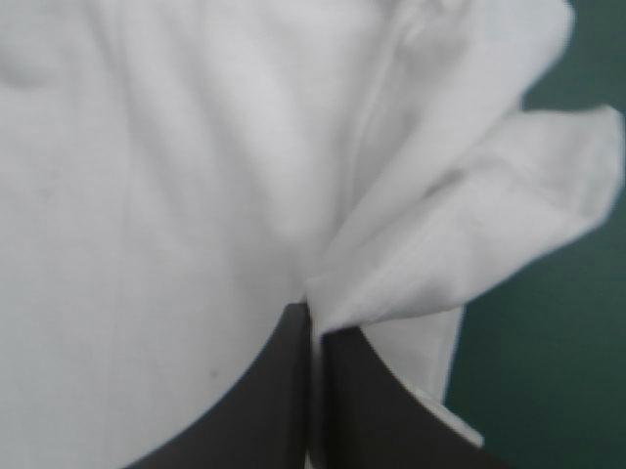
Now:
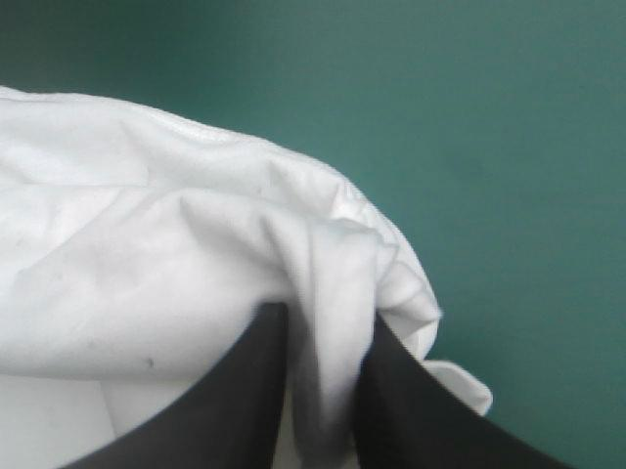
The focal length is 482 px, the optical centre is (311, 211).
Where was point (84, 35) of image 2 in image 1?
out of view
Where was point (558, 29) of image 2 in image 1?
out of view
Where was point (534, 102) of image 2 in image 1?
out of view
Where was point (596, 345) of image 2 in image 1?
out of view
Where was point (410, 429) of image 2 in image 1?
on the gripper
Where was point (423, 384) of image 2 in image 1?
on the gripper
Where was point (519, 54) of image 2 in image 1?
out of view
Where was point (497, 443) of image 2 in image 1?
on the gripper
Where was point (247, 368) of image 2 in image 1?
on the gripper
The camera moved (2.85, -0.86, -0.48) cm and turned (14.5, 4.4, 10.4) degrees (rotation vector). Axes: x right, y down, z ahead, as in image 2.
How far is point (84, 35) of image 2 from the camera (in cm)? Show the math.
Match in image 1: out of view, so can't triangulate
Estimated depth ≈ 19.2 cm
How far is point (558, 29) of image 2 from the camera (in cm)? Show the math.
Match in image 1: out of view, so can't triangulate
Estimated depth ≈ 17.4 cm
